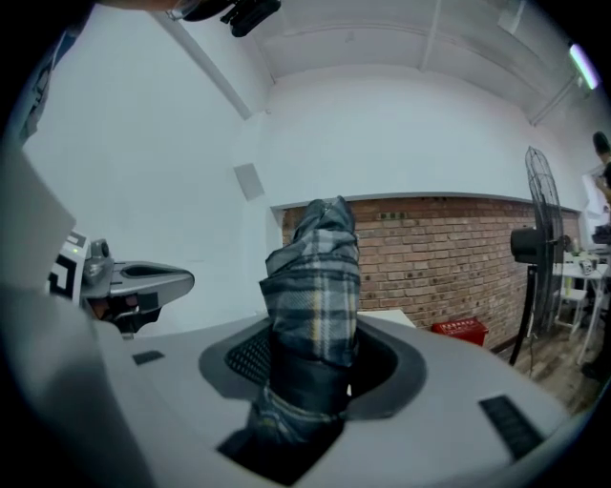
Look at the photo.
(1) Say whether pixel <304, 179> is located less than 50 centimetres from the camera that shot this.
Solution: no
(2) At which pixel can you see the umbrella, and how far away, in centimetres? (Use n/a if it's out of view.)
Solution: <315, 287>, 7.8 centimetres
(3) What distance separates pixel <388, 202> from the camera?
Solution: 92.0 centimetres
